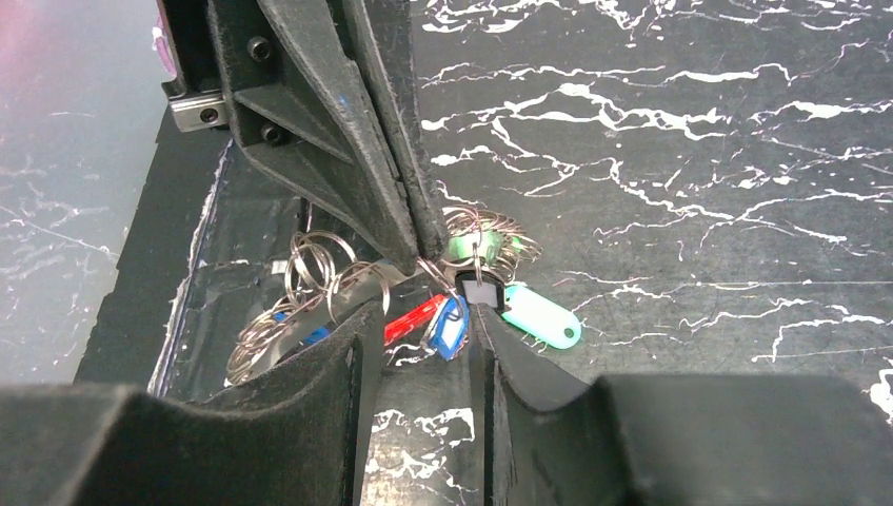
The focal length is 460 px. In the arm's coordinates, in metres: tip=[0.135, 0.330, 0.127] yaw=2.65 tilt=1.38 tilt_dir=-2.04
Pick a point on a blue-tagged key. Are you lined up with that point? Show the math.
Blue-tagged key: at (451, 324)
Where the gripper would land if it went straight down: (449, 389)
Gap right in the image ≈ 0.009 m
Gap up in the image ≈ -0.002 m
Image right, in the arm's axes = (cos(yaw), sin(yaw)) = (cos(2.65), sin(2.65)) = (-0.882, 0.472)
Image up, in the arm's axes = (-sin(yaw), cos(yaw)) = (-0.472, -0.882)
Move = gap right × image right + gap up × image up = 0.009 × (-0.882, 0.472) + (-0.002) × (-0.472, -0.882) = (-0.007, 0.006) m
Goal = tip + move = (0.135, 0.330) + (-0.007, 0.006) = (0.128, 0.336) m
Distance to move = √((-0.007)² + 0.006²) = 0.009 m
Lined up (within 0.02 m)? 0.009 < 0.02, so yes
